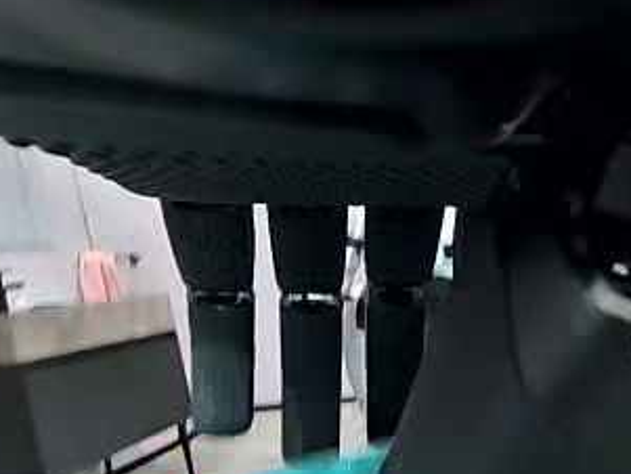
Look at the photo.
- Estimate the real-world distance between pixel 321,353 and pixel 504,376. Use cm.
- 9.3 centimeters
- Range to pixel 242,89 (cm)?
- 5.7 centimeters
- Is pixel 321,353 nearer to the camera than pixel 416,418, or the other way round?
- pixel 416,418
